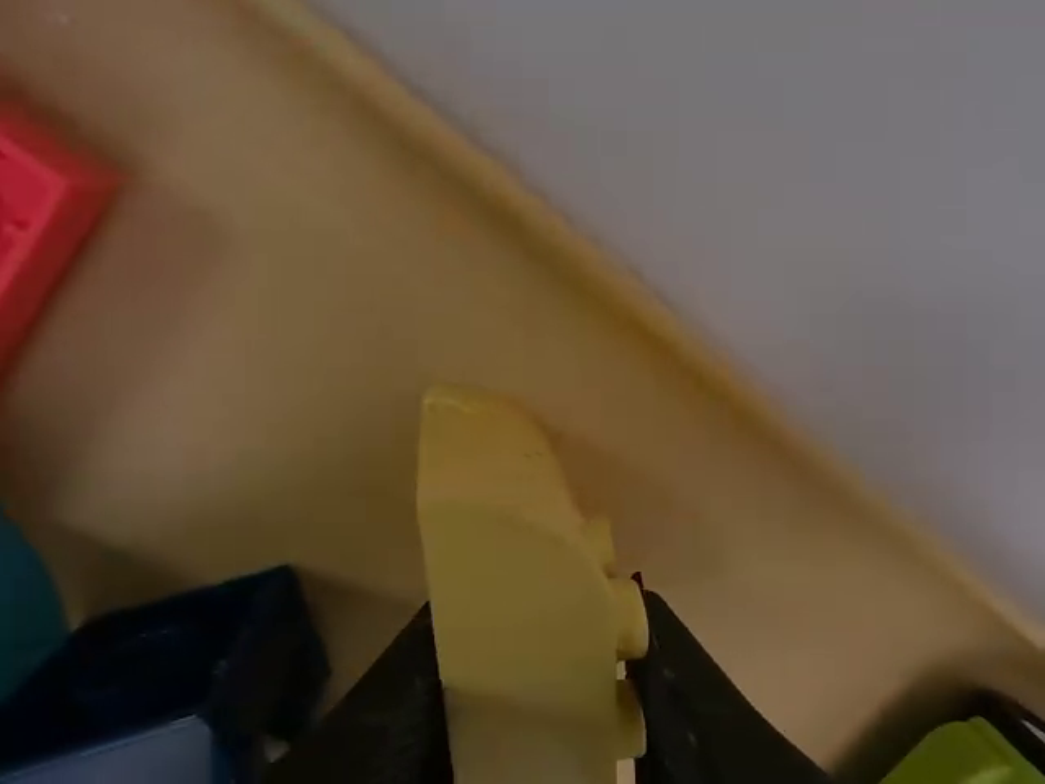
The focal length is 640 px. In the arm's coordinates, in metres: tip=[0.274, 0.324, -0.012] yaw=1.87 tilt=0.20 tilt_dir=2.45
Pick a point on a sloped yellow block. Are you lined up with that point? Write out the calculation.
Sloped yellow block: at (508, 605)
Where the gripper would land: (539, 629)
Error right in the image ≈ -0.007 m
Error up in the image ≈ 0.019 m
Image right, in the arm's axes = (cos(yaw), sin(yaw)) = (cos(1.87), sin(1.87)) = (-0.295, 0.956)
Image up, in the arm's axes = (-sin(yaw), cos(yaw)) = (-0.956, -0.295)
Move = error right × image right + error up × image up = -0.007 × (-0.295, 0.956) + 0.019 × (-0.956, -0.295) = (-0.016, -0.012) m
New position = tip + move = (0.274, 0.324) + (-0.016, -0.012) = (0.258, 0.312) m
Length of the move = √((-0.016)² + (-0.012)²) = 0.02000 m
Lined up (within 0.02 m)? 0.02000 ≥ 0.02, so no
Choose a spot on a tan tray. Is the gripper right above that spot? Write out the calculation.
Tan tray: at (546, 219)
Where the gripper would land: (539, 629)
Error right in the image ≈ 0.001 m
Error up in the image ≈ 0.058 m
Image right, in the arm's axes = (cos(yaw), sin(yaw)) = (cos(1.87), sin(1.87)) = (-0.295, 0.956)
Image up, in the arm's axes = (-sin(yaw), cos(yaw)) = (-0.956, -0.295)
Move = error right × image right + error up × image up = 0.001 × (-0.295, 0.956) + 0.058 × (-0.956, -0.295) = (-0.056, -0.016) m
New position = tip + move = (0.274, 0.324) + (-0.056, -0.016) = (0.218, 0.308) m
Length of the move = √((-0.056)² + (-0.016)²) = 0.058 m
Lined up (within 0.02 m)? 0.058 ≥ 0.02, so no
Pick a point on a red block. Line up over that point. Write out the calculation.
Red block: at (41, 213)
Where the gripper would land: (539, 629)
Error right in the image ≈ -0.053 m
Error up in the image ≈ 0.060 m
Image right, in the arm's axes = (cos(yaw), sin(yaw)) = (cos(1.87), sin(1.87)) = (-0.295, 0.956)
Image up, in the arm's axes = (-sin(yaw), cos(yaw)) = (-0.956, -0.295)
Move = error right × image right + error up × image up = -0.053 × (-0.295, 0.956) + 0.060 × (-0.956, -0.295) = (-0.042, -0.068) m
New position = tip + move = (0.274, 0.324) + (-0.042, -0.068) = (0.232, 0.256) m
Length of the move = √((-0.042)² + (-0.068)²) = 0.080 m
Lined up to begin with (within 0.02 m)? 0.080 ≥ 0.02, so no
